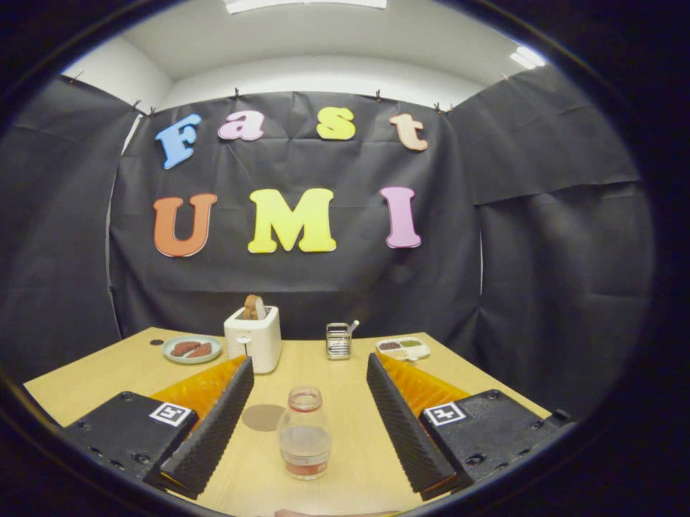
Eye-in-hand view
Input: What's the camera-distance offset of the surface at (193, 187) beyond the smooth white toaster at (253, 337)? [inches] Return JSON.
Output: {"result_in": 14}
